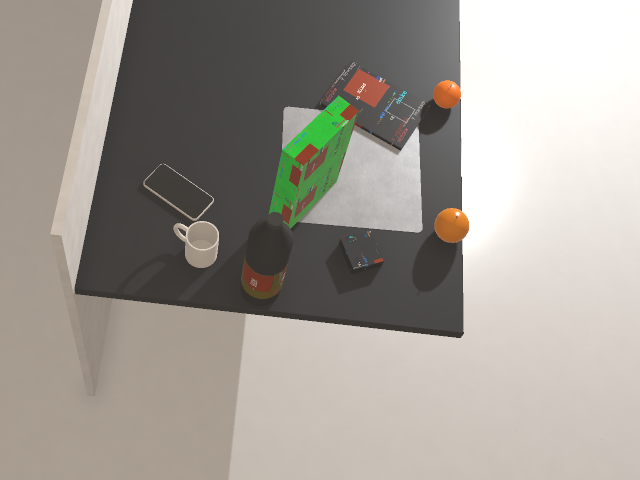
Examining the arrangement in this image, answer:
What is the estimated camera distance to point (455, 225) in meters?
2.07

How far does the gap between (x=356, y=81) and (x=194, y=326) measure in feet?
2.87

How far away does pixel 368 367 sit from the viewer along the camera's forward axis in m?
2.70

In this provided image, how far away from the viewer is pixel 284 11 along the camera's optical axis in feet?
7.78

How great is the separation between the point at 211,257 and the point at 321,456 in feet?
2.75

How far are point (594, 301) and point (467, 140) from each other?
67.4 cm

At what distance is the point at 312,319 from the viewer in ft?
6.60

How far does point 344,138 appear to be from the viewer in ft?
6.42

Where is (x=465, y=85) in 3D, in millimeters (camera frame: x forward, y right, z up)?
(3235, 505, 536)

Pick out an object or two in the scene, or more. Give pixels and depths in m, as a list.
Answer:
- phone (178,192): 2.076 m
- mug (199,243): 2.030 m

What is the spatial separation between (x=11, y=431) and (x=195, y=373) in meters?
0.51

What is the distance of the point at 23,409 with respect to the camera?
98.45 inches

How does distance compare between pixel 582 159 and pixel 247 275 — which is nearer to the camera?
pixel 247 275

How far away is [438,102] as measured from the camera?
89.47 inches

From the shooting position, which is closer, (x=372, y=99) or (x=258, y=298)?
(x=258, y=298)

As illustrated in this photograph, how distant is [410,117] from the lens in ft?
7.42

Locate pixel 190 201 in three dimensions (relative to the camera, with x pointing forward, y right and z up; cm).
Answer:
(207.0, -28.8, 8.5)

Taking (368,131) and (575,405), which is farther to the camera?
(575,405)
